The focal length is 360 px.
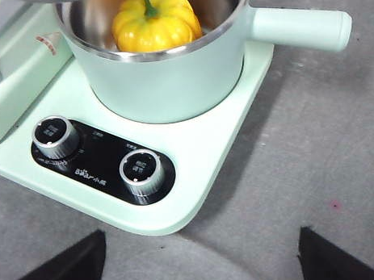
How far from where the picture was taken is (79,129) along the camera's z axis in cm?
33.1

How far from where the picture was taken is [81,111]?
34.4 cm

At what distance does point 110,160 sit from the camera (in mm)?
311

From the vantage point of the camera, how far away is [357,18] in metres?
0.450

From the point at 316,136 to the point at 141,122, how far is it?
0.178 m

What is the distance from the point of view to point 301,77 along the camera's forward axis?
0.410m

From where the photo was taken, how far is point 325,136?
1.207 feet

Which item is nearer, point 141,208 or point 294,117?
point 141,208

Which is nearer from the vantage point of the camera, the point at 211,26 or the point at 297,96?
the point at 211,26

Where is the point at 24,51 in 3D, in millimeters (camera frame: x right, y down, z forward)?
(-146, -79, 339)

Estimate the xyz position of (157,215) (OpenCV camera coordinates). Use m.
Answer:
(-0.023, 0.059, 0.283)

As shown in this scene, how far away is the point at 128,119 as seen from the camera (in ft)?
1.099

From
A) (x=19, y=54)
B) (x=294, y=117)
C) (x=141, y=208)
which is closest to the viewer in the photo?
(x=141, y=208)

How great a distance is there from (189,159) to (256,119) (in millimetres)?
115

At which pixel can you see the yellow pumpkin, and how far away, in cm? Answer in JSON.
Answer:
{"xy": [155, 22], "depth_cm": 32.3}

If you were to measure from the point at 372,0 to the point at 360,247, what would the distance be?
32.6 centimetres

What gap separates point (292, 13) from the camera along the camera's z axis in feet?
0.967

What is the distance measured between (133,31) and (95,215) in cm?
16.1
